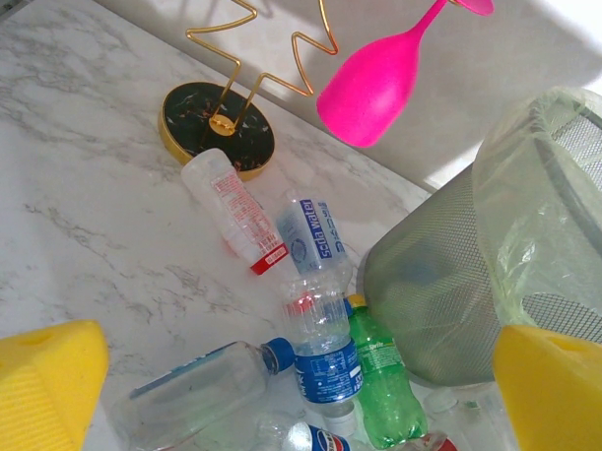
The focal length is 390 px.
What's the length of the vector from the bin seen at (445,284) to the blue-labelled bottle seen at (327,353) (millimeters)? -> It's about 133 millimeters.
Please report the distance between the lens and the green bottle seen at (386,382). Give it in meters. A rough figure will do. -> About 0.40 meters from the camera.
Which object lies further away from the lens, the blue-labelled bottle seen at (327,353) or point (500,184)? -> That would be the blue-labelled bottle seen at (327,353).
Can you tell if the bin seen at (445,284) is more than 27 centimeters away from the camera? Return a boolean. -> True
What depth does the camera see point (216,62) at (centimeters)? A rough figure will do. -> 58 centimeters.
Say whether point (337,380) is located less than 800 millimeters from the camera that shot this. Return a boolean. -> True
